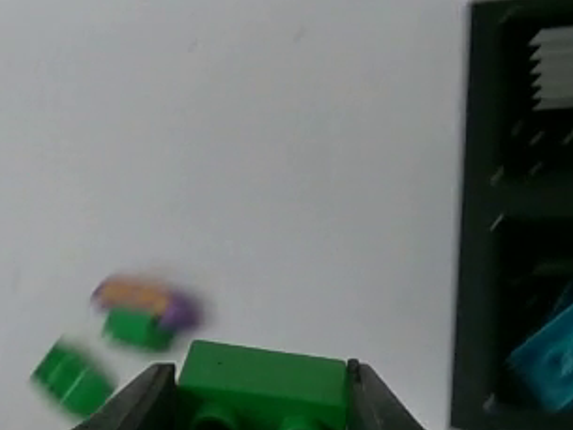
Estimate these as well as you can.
distance camera to the spot at pixel column 267, row 183 ... 49 centimetres.
range the spot at pixel column 151, row 124 to the spot at pixel column 376, row 359 ... 24 centimetres.
the spot at pixel column 117, row 111 camera distance ... 55 centimetres.
the spot at pixel column 408, row 51 depth (from camera) ... 48 centimetres.
farther from lens, the spot at pixel column 151, row 124 or the spot at pixel column 376, row 359 ... The spot at pixel column 151, row 124.
